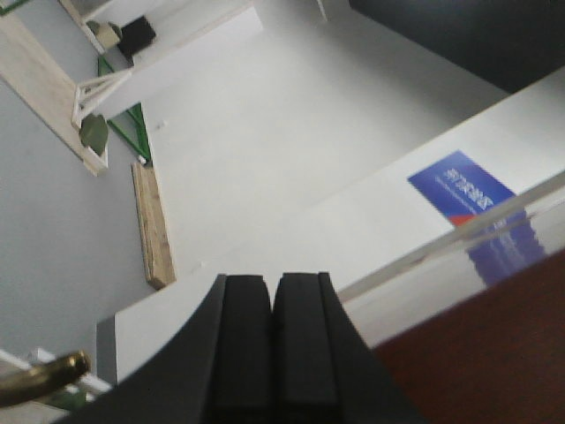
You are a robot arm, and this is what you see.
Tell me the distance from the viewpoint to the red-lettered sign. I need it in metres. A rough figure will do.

not visible

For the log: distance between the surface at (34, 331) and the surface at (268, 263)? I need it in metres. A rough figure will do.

1.2 meters

